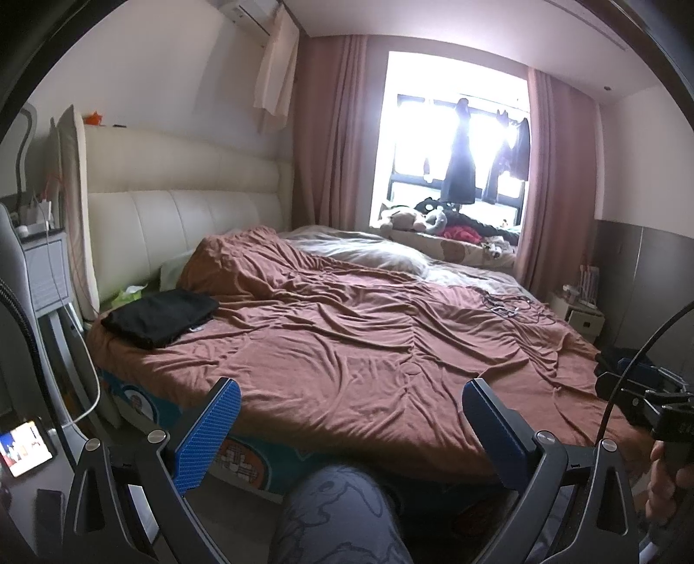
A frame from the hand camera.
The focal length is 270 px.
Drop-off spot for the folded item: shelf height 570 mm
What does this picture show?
A bedroom with a large unmade bed, a bright curtained window with clothes hanging in it, and gripper jaws in the foreground.
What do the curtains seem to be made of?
Fabric
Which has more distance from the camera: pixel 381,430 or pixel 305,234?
Pixel 305,234 is further.
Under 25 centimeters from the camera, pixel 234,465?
no
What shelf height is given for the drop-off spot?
570 mm
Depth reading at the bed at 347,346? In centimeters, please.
Roughly 65.3 centimeters from the viewpoint.
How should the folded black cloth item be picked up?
Grip it firmly through all its layers and lift it slowly so it stays folded.
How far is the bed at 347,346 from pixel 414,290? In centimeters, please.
~56.8 centimeters
